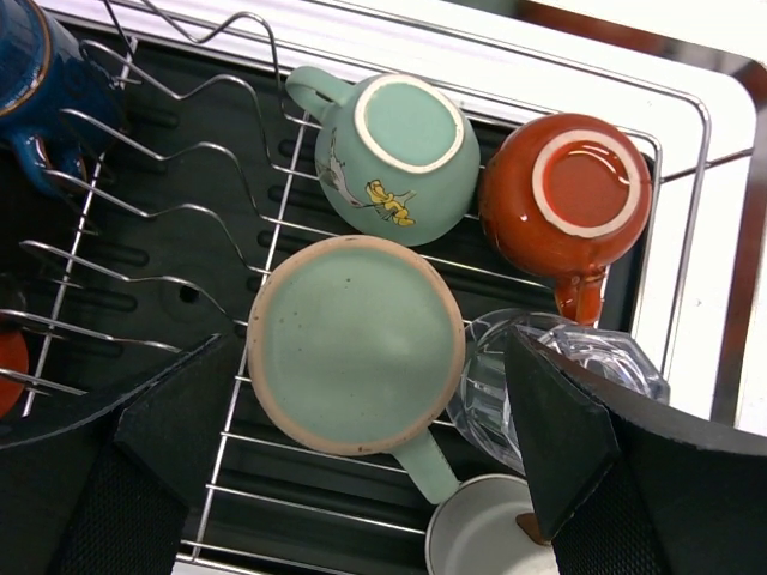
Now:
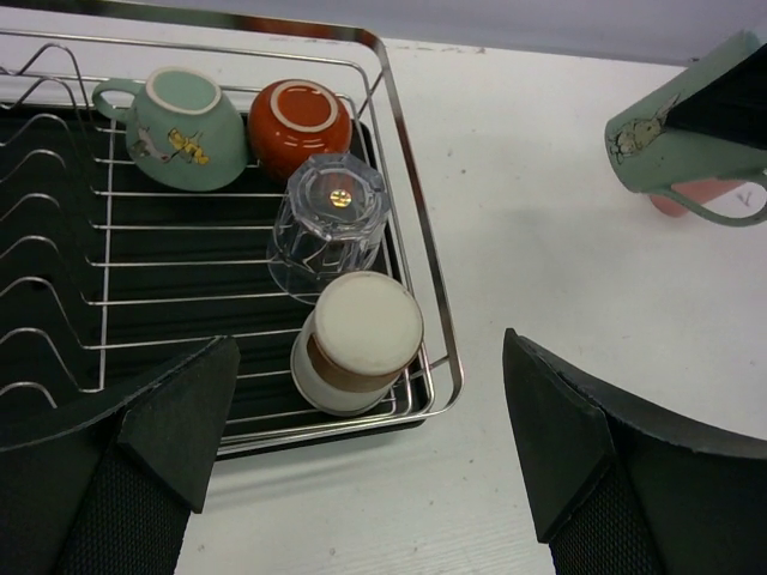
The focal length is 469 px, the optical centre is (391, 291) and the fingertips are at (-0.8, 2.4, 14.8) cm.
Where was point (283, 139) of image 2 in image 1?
[529, 230]
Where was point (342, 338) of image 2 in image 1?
out of view
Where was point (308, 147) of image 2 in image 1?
[565, 257]
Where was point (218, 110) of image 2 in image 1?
[448, 168]
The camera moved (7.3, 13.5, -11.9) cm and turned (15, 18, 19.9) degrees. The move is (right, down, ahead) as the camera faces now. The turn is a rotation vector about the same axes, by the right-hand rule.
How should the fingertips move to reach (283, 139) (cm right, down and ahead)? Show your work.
Match in image 1: (529, 230)
Lens distortion: small
Corrected for the turn = (529, 230) rotated by (-15, -18, -19.9) degrees = (373, 335)
Shift in y = 335 − 139 = 196 px
Pixels from centre = 335 − 291 = 44 px
Depth = (focal length × move down − pixels from centre × move ahead) / shift = (469 × 13.5 − 44 × (-11.9)) / 196 = (6331.5 − (-523.6)) / 196 = 6855.1 / 196 = 35.0 cm
Right of the camera = (x − centre x) × depth / focal length = (283 − 391) × 35.0 / 469 = -8.1 cm
Down from the camera = (y − centre y) × depth / focal length = (139 − 291) × 35.0 / 469 = -11.3 cm
From the fingertips = (right, down, depth) − fingertips = (-8.1, -11.3, 35.0) − (-0.8, 2.4, 14.8) = (-7.3, -13.7, 20.2) cm
If I closed now, would that point be between the fingertips? no
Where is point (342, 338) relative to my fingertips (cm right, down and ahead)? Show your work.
Match in image 1: out of view, so can't triangulate
Estimated depth ≈ 26.1 cm
Right of the camera = (x − centre x) × depth / focal length = (342 − 391) × 26.1 / 469 = -2.7 cm
Down from the camera = (y − centre y) × depth / focal length = (338 − 291) × 26.1 / 469 = 2.6 cm
From the fingertips = (right, down, depth) − fingertips = (-2.7, 2.6, 26.1) − (-0.8, 2.4, 14.8) = (-1.9, 0.2, 11.3) cm
If I closed now, would that point be between the fingertips? no
